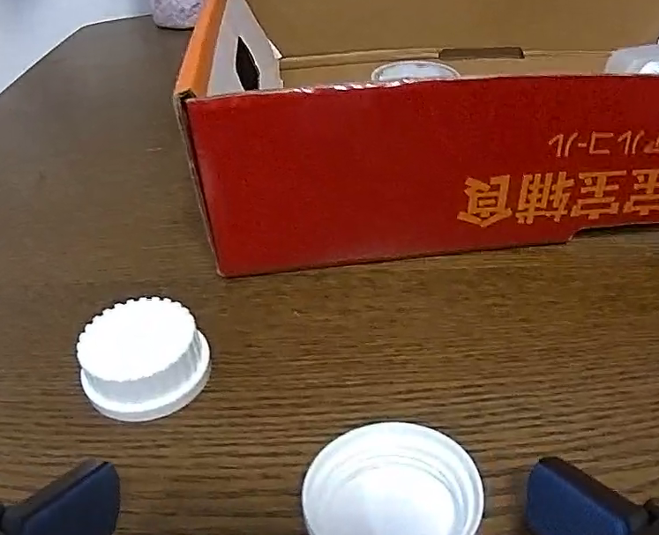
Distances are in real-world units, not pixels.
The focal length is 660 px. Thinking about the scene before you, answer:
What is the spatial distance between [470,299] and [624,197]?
0.243 ft

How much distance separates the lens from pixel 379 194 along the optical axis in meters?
0.221

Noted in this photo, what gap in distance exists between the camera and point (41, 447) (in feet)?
0.592

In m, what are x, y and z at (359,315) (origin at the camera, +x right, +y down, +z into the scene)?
(0.010, 0.016, 0.219)

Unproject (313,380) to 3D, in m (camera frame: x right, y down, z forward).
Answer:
(-0.005, 0.034, 0.197)

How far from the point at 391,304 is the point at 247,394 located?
0.196ft

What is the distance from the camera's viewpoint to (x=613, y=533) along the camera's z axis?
0.320 feet

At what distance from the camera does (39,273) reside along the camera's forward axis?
0.840 ft

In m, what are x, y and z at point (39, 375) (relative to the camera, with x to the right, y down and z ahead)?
(-0.099, 0.036, 0.207)

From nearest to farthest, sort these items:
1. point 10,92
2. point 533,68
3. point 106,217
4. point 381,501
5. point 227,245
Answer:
point 381,501 → point 227,245 → point 106,217 → point 533,68 → point 10,92

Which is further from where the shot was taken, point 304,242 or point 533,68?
point 533,68

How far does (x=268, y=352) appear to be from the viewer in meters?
0.208

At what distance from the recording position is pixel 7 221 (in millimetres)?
294

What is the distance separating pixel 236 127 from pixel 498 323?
0.345 ft

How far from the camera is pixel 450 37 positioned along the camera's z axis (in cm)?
41.9

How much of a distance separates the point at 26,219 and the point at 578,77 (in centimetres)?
24.8

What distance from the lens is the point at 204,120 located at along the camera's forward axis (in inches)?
7.83

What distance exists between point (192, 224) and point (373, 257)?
3.27 inches

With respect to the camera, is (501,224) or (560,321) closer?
(560,321)

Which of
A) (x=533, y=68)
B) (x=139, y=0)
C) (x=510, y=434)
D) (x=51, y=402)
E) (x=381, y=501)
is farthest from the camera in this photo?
(x=139, y=0)

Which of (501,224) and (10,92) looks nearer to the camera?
(501,224)

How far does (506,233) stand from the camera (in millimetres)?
237

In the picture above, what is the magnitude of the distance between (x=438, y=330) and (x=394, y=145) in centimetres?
6.1
